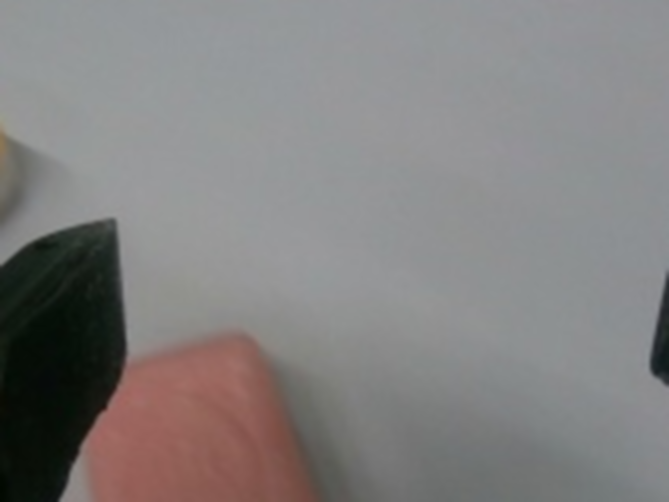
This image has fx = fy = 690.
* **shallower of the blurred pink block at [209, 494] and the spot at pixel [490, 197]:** the blurred pink block at [209, 494]
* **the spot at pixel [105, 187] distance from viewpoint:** 259 mm
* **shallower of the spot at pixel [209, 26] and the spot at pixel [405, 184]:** the spot at pixel [405, 184]
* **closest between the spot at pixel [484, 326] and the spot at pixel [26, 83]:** the spot at pixel [484, 326]
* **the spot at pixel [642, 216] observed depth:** 269 mm
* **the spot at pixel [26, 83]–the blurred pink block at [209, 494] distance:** 206 mm
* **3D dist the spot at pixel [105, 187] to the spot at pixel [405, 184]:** 116 mm
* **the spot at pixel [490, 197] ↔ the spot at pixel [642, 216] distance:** 59 mm
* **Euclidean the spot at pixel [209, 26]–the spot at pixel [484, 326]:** 192 mm
